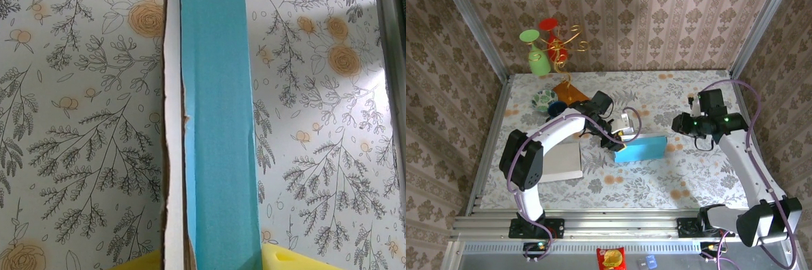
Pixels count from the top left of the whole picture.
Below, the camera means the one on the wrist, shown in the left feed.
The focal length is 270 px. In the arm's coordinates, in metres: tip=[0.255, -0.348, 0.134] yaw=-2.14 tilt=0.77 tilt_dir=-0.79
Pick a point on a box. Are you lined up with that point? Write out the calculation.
Box: pixel (219, 133)
Where the gripper would land if lowered straight down: (222, 258)
Gap right in the image ≈ -0.005 m
Gap up in the image ≈ 0.039 m
Image right, in the arm's axes = (cos(yaw), sin(yaw)) = (cos(-2.14), sin(-2.14)) = (-0.539, -0.842)
Image up, in the arm's axes = (-sin(yaw), cos(yaw)) = (0.842, -0.539)
Move = gap right * image right + gap up * image up = -0.005 * (-0.539, -0.842) + 0.039 * (0.842, -0.539) = (0.036, -0.017) m
Target = tip + move = (0.255, -0.348) + (0.036, -0.017) = (0.291, -0.365) m
Length of the move = sqrt(0.036^2 + (-0.017)^2) = 0.040 m
Lined up (within 0.02 m)? 0.040 >= 0.02, so no
